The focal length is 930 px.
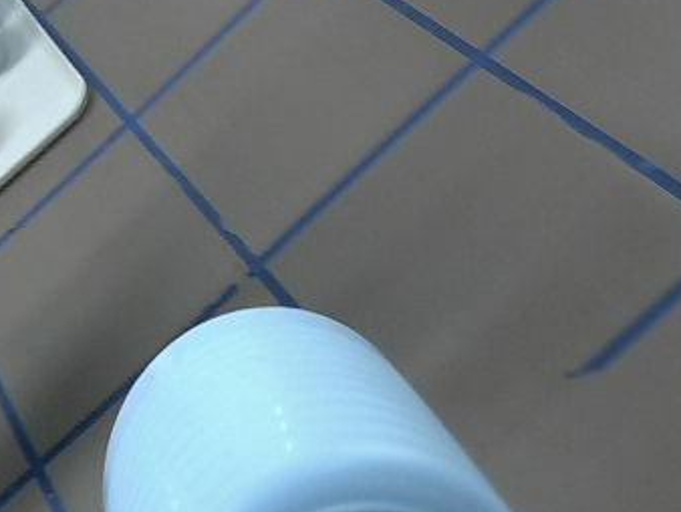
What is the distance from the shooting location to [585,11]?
729 millimetres

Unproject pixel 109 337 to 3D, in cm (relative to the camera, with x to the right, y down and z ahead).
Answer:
(-19.4, 6.9, 76.9)

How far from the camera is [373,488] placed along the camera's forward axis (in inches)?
5.02

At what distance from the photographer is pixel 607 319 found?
0.606 m

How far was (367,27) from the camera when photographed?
0.817 metres

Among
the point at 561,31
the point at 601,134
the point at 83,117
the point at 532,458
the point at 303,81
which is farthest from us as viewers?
the point at 83,117

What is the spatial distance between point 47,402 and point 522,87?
459 mm

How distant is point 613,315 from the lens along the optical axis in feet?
1.990

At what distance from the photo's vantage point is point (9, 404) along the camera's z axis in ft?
2.556

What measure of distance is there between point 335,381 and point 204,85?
745 mm

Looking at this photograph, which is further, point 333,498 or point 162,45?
point 162,45

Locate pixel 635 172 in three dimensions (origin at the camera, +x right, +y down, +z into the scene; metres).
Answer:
(0.198, -0.057, 0.648)

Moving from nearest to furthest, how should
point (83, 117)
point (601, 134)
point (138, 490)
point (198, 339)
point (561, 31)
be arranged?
point (138, 490)
point (198, 339)
point (601, 134)
point (561, 31)
point (83, 117)

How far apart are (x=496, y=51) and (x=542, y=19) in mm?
43

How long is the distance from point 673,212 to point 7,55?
73.5cm

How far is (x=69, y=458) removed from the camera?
2.379 ft

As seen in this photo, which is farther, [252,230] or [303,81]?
[303,81]

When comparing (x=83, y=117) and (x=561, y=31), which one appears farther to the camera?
(x=83, y=117)

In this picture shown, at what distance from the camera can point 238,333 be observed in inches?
7.17

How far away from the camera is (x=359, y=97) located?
2.568 feet

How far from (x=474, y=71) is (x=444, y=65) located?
28 mm

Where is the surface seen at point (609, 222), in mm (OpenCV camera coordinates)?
(179, -22, 639)

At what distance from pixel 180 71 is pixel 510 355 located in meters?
0.452
